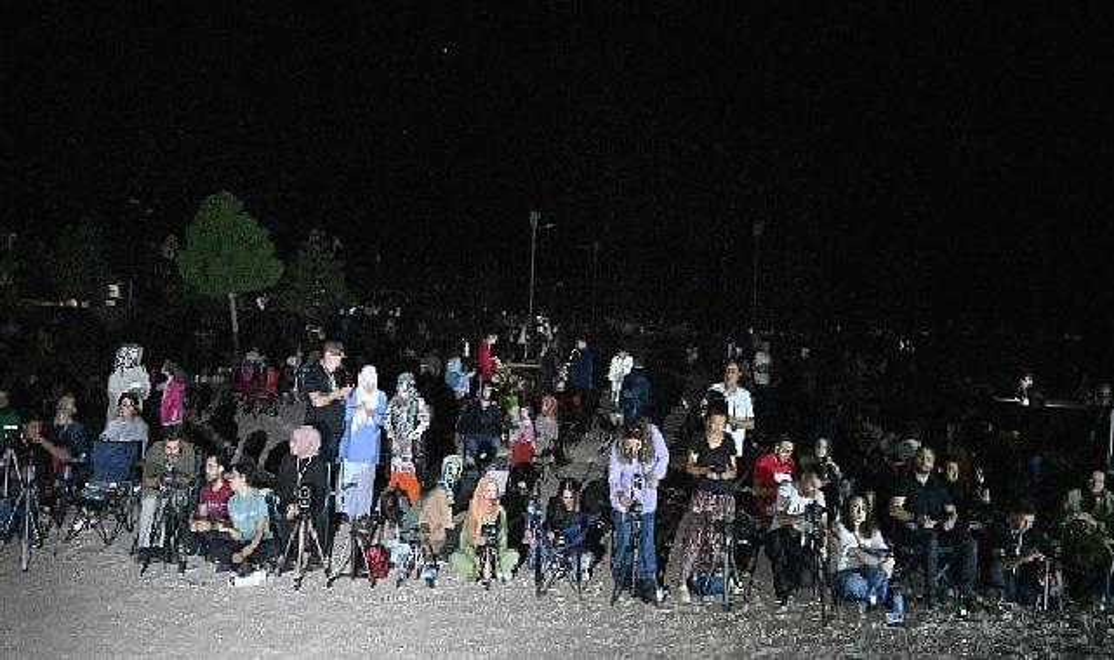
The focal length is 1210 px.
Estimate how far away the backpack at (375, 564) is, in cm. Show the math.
Opposite edges: (377, 544), (377, 579)
Physical size ≈ 28.8 cm
Size in the image = 579 − 544 = 35 px
Depth = focal length × physical size ÷ size in the image = 1210 × 28.8 ÷ 35 = 995.7 cm
